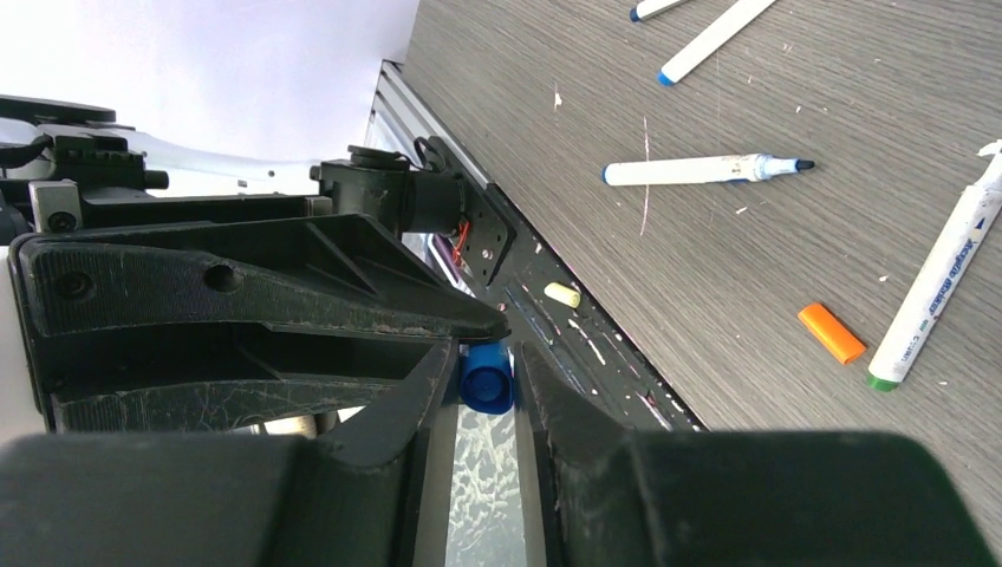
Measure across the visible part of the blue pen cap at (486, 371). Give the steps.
Real size ≈ 1.9 cm
Edge pixels: (486, 344), (486, 412)
Size in pixels = 412 - 344 = 68 px
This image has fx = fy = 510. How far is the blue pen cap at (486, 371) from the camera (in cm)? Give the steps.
Depth = focal length × real size / size in pixels = 510 × 1.9 / 68 = 14.2 cm
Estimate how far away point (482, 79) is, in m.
0.507
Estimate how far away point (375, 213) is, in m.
0.450
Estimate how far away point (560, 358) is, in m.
0.418
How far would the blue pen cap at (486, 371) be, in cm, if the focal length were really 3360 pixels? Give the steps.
Depth = focal length × real size / size in pixels = 3360 × 1.9 / 68 = 93.9 cm
